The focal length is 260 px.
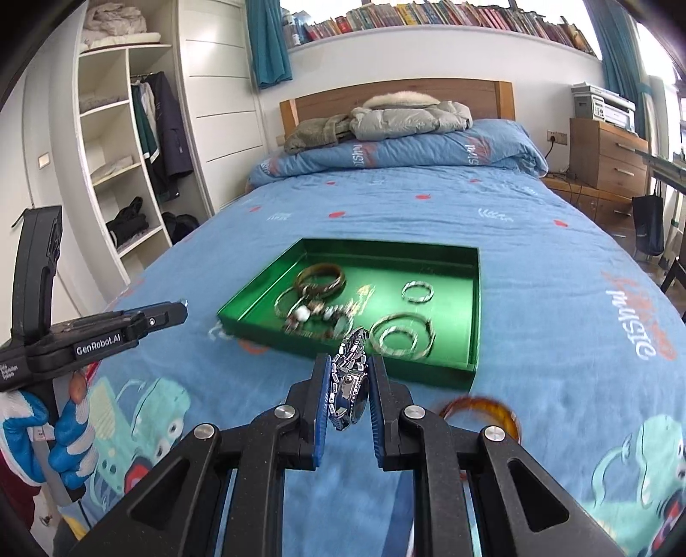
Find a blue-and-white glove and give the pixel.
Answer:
(64,433)

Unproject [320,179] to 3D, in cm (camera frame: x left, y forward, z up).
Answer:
(12.6, 109.4, 50.2)

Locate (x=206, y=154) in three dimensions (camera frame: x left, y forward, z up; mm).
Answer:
(835, 1231, 809)

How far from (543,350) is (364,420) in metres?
0.198

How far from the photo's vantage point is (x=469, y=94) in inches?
45.03

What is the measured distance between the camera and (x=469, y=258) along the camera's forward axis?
35.4cm

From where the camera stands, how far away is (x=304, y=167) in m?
1.234

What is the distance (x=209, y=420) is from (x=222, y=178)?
1578 mm

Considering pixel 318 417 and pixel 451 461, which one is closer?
pixel 451 461

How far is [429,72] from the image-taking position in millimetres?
1161

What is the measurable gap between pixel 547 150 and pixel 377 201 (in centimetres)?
152.1

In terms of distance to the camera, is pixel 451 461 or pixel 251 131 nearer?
pixel 451 461

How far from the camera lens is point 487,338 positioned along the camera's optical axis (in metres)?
0.250

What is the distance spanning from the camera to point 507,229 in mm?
468

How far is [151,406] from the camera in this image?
234 mm

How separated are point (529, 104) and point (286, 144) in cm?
154.7

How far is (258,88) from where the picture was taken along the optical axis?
146.0cm

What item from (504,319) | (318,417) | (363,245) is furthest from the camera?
(363,245)

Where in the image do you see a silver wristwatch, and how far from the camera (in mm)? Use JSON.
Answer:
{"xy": [353, 377], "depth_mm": 107}
